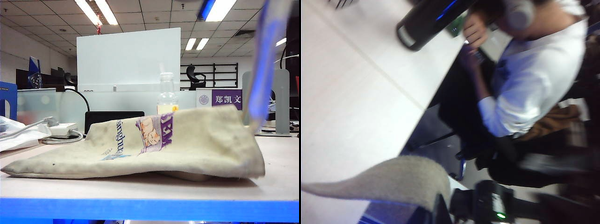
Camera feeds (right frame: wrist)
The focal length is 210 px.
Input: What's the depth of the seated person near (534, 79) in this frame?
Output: 65.9 centimeters
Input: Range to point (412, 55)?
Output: 50.6 centimeters
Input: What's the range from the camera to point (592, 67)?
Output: 339.9 centimeters
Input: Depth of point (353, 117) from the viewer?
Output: 37.3 centimeters
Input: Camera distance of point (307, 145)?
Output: 31.6 centimeters
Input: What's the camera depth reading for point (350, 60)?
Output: 39.5 centimeters
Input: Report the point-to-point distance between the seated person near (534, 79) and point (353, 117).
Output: 52.4 centimeters
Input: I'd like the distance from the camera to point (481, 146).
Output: 105.0 centimeters
